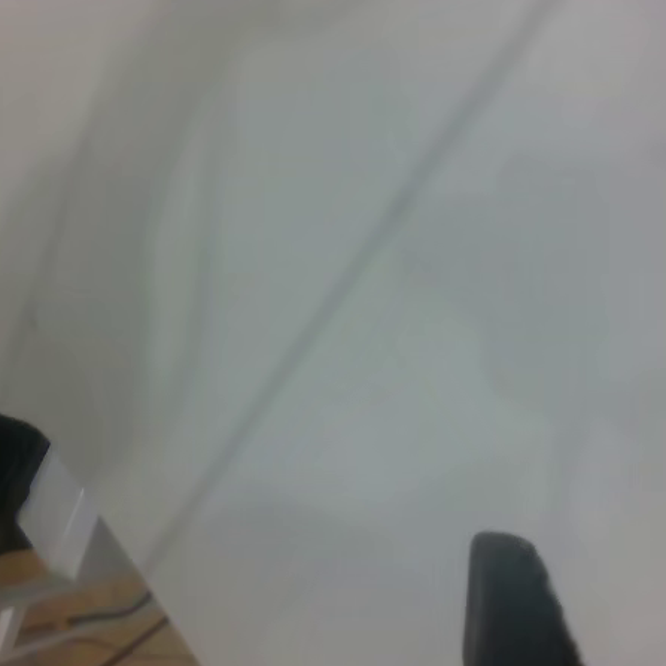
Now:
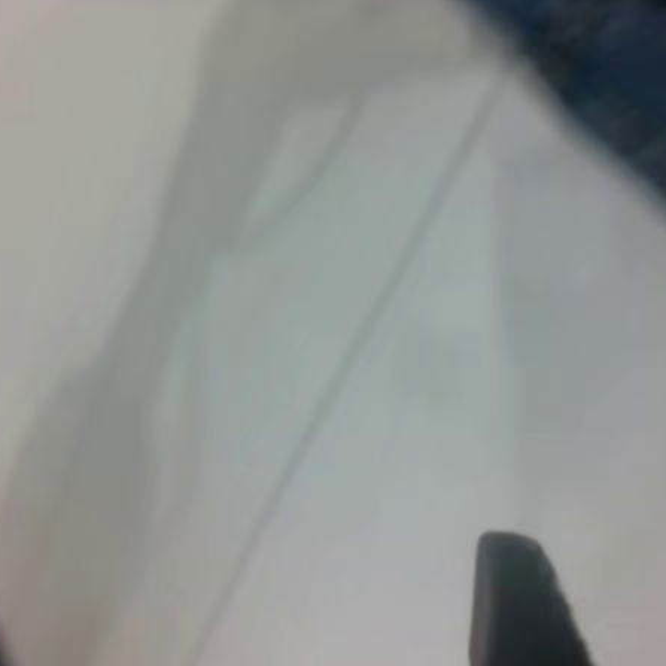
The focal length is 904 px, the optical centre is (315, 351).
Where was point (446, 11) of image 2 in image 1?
out of view
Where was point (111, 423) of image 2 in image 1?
[17, 110]
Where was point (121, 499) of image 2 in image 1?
[40, 195]
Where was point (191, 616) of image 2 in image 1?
[125, 308]
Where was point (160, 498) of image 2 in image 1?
[77, 184]
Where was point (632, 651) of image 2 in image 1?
[609, 240]
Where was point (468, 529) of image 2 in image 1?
[409, 135]
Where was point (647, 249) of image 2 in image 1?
out of view
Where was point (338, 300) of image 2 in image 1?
out of view
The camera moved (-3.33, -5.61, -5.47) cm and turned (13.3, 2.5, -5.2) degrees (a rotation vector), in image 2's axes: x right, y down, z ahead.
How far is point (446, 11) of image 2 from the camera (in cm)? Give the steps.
Match in image 1: out of view, so can't triangulate
Depth ≈ 32.2 cm
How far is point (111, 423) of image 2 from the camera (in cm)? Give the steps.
Match in image 1: (17, 110)
Lens distortion: small
Without the rotation = (17, 110) rotated by (-13.3, -2.5, 5.2) degrees = (-2, 296)
Disparity in y = 296 - 423 = -127 px
Pixels from centre = 296 - 351 = -55 px
Depth = (focal length × move down - pixels from centre × move ahead) / disparity = (904 × (-5.61) - (-55) × (-5.47)) / (-127) = (-5071.44 - 300.85) / (-127) = -5372.29 / (-127) = 42.3 cm
